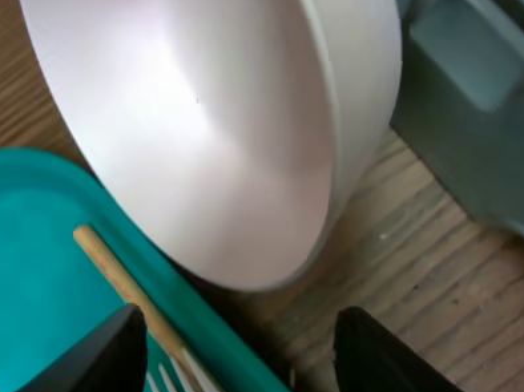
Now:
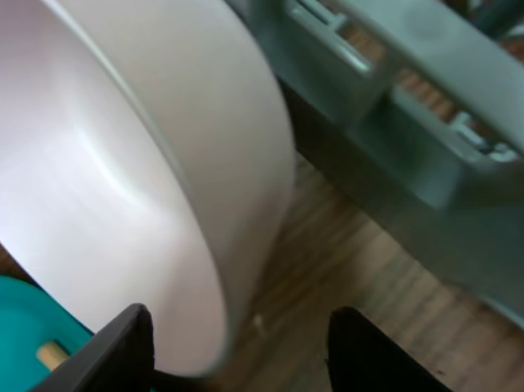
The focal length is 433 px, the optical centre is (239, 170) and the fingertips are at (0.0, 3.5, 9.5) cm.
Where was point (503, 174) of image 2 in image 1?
out of view
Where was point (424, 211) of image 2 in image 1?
[473, 120]
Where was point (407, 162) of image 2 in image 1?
[466, 64]
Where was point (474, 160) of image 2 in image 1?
out of view
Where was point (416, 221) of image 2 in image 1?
[461, 143]
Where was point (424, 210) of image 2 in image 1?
[474, 117]
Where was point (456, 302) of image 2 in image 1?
[481, 237]
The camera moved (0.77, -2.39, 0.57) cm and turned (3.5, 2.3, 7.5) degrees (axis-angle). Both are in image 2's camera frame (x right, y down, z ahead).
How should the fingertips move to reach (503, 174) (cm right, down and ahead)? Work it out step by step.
Match in image 1: out of view, so can't triangulate
Depth: about 8.0 cm
Right of the camera = (x - centre x) * depth / focal length = (503 - 239) * 8.0 / 433 = 4.9 cm
Down from the camera = (y - centre y) * depth / focal length = (174 - 170) * 8.0 / 433 = 0.1 cm
From the fingertips = (right, down, depth) - fingertips = (4.9, 0.1, 8.0) - (0.0, 3.5, 9.5) = (4.9, -3.4, -1.5) cm
Between the fingers? no
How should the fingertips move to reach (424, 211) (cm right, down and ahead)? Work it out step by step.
Match in image 1: (473, 120)
Lens distortion: small
Without the rotation = (473, 120) rotated by (-3.5, -2.3, -7.5) degrees = (443, 119)
Disparity in y = 119 - 211 = -92 px
Pixels from centre = 119 - 170 = -51 px
Depth = (focal length * move down - pixels from centre * move ahead) / disparity = (433 * (-2.39) - (-51) * 0.57) / (-92) = (-1034.87 - (-29.07)) / (-92) = -1005.8 / (-92) = 10.9 cm
Right of the camera = (x - centre x) * depth / focal length = (424 - 239) * 10.9 / 433 = 4.7 cm
Down from the camera = (y - centre y) * depth / focal length = (211 - 170) * 10.9 / 433 = 1.0 cm
From the fingertips = (right, down, depth) - fingertips = (4.7, 1.0, 10.9) - (0.0, 3.5, 9.5) = (4.7, -2.5, 1.4) cm
Between the fingers? no
